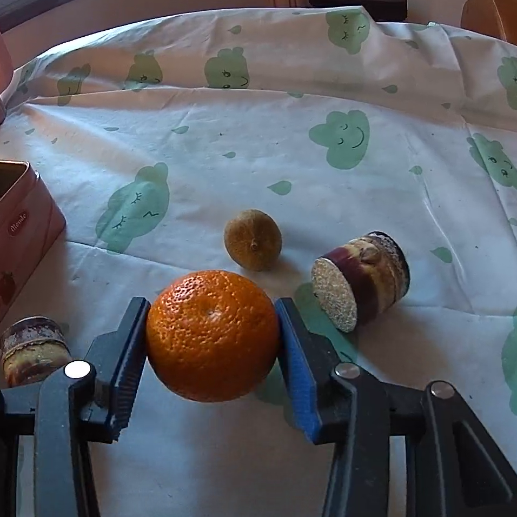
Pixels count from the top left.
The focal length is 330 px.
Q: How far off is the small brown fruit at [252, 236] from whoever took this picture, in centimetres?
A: approx. 14.6 centimetres
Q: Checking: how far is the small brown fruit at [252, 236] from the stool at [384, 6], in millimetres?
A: approx. 1910 millimetres
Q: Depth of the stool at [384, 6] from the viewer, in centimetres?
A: approx. 134.3 centimetres
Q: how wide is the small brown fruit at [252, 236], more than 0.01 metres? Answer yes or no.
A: yes
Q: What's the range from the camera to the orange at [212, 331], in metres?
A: approx. 0.093 metres
